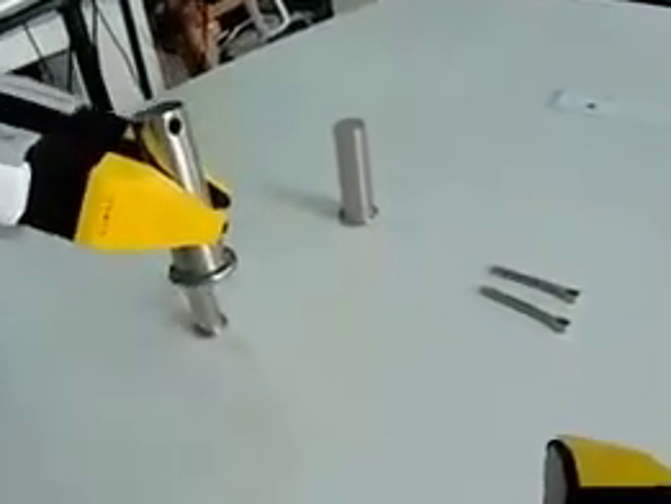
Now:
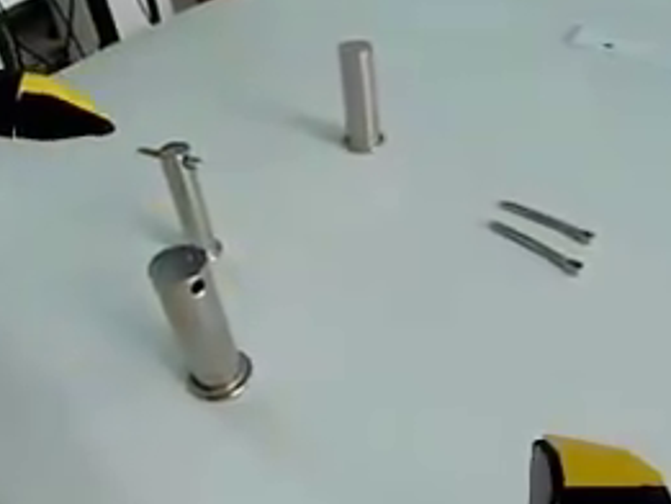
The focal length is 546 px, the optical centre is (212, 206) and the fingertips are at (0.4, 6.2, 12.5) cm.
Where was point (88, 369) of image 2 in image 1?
[97, 435]
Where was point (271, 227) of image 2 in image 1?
[272, 303]
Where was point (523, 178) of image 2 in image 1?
[511, 243]
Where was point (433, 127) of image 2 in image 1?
[425, 197]
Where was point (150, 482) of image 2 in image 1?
out of view
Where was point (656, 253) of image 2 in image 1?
[641, 303]
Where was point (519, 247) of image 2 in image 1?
[509, 310]
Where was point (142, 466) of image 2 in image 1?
out of view
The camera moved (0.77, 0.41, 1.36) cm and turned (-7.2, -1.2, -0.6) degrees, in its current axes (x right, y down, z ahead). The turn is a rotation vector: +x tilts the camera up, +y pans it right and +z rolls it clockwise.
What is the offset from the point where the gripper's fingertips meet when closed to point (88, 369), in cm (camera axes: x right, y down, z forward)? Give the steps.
In image 1: (97, 435)
Lens distortion: too large to triangulate
Depth by eye ≈ 22.9 cm
Right of the camera ≈ -5.5 cm
Down from the camera ≈ 7.2 cm
Offset = (right, down, depth) - fingertips = (-5.5, 7.2, 22.9) - (0.4, 6.2, 12.5) = (-5.9, 1.0, 10.4) cm
Between the fingers? no
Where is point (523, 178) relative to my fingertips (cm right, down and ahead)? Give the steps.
In image 1: (511, 243)
Lens distortion: too large to triangulate
Depth by eye ≈ 26.4 cm
Right of the camera ≈ 16.9 cm
Down from the camera ≈ -1.5 cm
Offset = (right, down, depth) - fingertips = (16.9, -1.5, 26.4) - (0.4, 6.2, 12.5) = (16.5, -7.7, 13.9) cm
Between the fingers? no
